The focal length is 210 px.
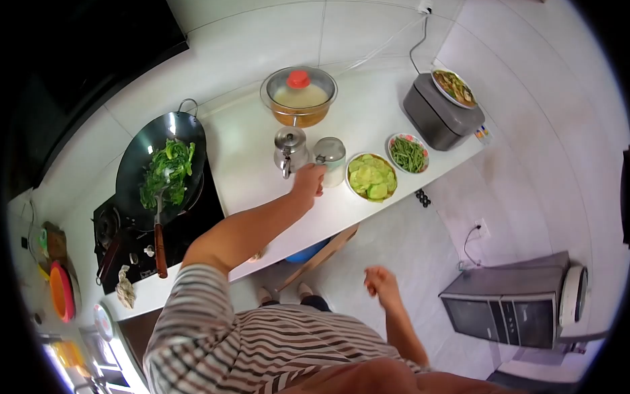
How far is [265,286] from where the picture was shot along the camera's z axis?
1280 millimetres

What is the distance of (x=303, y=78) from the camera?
59.9 cm

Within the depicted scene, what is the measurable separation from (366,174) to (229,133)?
499mm

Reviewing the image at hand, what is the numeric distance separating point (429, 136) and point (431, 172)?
0.16 meters

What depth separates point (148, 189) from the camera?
1.771 ft

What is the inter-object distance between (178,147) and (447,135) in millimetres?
962

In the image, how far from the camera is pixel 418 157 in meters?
0.69

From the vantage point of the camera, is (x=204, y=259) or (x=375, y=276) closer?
(x=204, y=259)

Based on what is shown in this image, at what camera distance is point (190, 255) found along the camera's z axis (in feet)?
0.91

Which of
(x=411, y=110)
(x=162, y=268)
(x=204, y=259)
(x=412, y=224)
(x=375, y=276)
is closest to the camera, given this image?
(x=204, y=259)

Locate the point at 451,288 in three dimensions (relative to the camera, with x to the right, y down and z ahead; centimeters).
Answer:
(109.1, 74.2, 126.7)

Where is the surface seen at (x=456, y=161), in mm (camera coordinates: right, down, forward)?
(604, -153, 728)

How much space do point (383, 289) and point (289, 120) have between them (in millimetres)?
586

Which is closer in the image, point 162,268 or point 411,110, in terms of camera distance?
point 162,268

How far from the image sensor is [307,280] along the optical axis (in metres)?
1.36

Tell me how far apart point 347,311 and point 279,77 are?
141.0 cm

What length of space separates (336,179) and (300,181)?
0.13 metres

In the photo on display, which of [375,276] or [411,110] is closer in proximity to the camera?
[375,276]

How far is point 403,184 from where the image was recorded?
25.51 inches

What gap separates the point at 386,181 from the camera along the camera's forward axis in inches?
24.59

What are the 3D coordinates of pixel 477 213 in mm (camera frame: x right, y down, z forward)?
(1141, 114, 1118)

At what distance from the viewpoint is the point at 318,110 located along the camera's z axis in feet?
2.14

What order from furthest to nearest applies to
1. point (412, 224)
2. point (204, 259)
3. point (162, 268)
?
point (412, 224) → point (162, 268) → point (204, 259)
